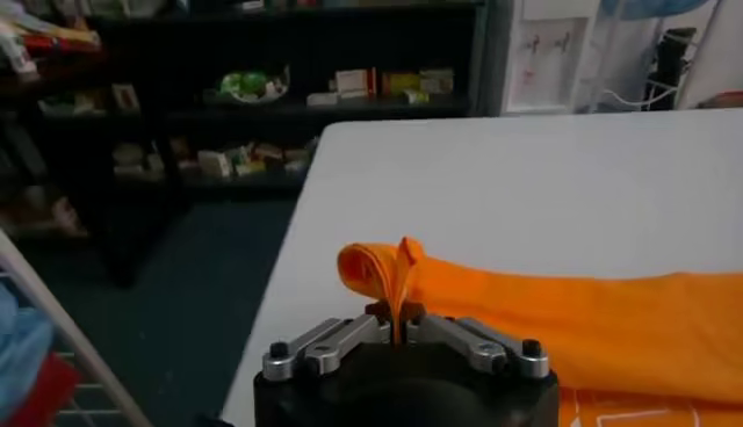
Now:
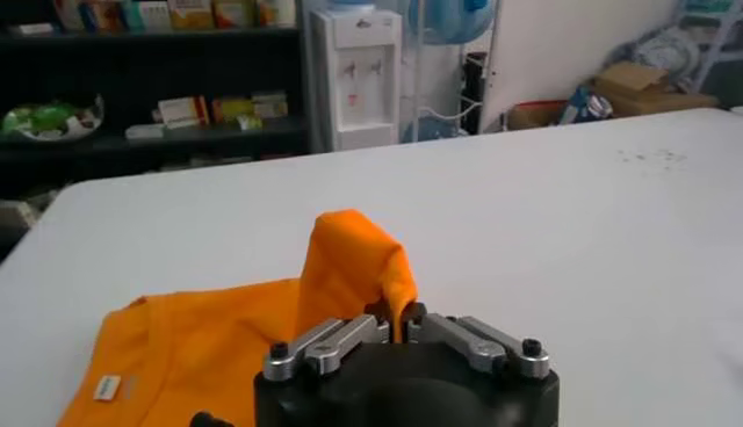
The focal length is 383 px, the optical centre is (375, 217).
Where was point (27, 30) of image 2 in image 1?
[246, 6]
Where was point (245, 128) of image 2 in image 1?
[412, 101]
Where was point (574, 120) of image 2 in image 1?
out of view
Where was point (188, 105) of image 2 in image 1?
[361, 76]
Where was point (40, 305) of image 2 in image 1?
[347, 217]
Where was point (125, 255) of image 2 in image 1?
[403, 186]
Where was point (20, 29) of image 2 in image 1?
[242, 6]
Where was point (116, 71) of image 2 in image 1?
[305, 43]
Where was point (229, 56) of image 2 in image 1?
[404, 30]
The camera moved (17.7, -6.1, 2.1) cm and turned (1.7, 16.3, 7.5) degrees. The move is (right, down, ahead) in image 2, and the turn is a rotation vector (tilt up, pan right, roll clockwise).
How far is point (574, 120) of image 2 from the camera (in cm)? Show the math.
Match in image 1: out of view, so can't triangulate
Depth ≈ 211.1 cm
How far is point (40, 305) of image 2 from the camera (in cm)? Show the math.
Match in image 1: (347, 217)
Lens distortion: small
Without the rotation = (347, 217) rotated by (-1.7, -16.3, -7.5) degrees = (233, 240)
Parallax in x = 233 − 40 = 193 px
Pixels from centre = 233 − 375 = -142 px
Depth = (focal length × move right − pixels from centre × move ahead) ÷ parallax = (383 × 17.7 − (-142) × 2.1) ÷ 193 = (6779.1 − (-298.2)) ÷ 193 = 7077.3 ÷ 193 = 36.7 cm
